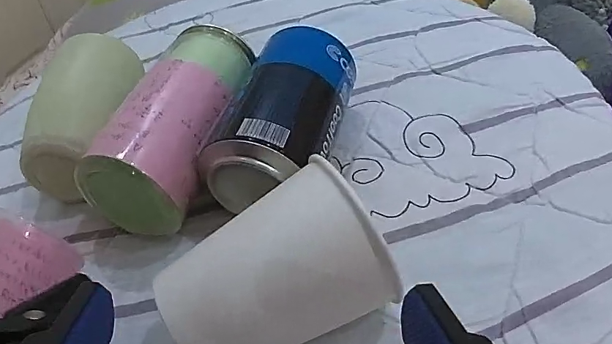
Printing this photo line by line beginning at the top, would the pink cup at (13, 260) start printing later than the pale green cup at (90, 75)?
A: no B: yes

B

Imagine a barrier running down the right edge of the frame. Which would be nearer to it sideways, the white paper cup at (301, 264) or the pink cup at (13, 260)?
A: the pink cup B: the white paper cup

B

Horizontally in the camera view, the space between the pink cup at (13, 260) and the white paper cup at (301, 264) lies on which side of the pink cup at (13, 260), left or right?
A: right B: left

A

A graduated filter darkens the photo progressively toward its top edge. Which of the white paper cup at (301, 264) or the pale green cup at (90, 75) gets darkened more?
A: the pale green cup B: the white paper cup

A

